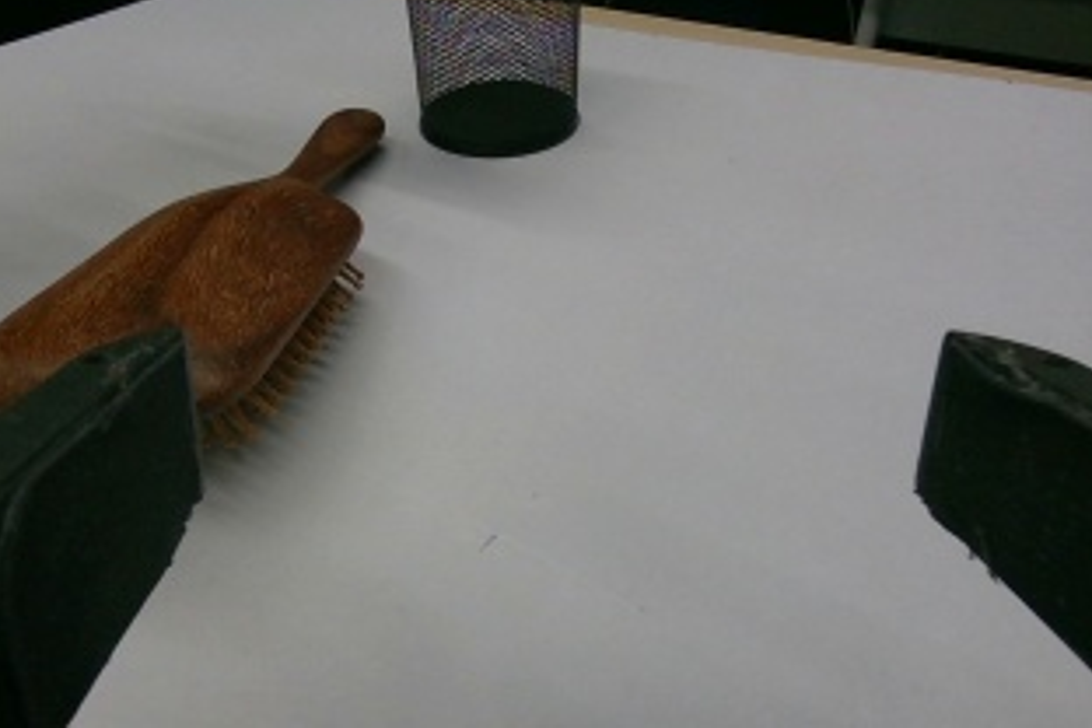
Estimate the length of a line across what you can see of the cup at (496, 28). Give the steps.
Actual span ≈ 7.7 cm
Endpoints: (411, 28), (579, 28)
Span in the image = 579 − 411 = 168 px
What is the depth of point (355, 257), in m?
0.305
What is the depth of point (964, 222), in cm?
30.3
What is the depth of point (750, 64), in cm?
44.5
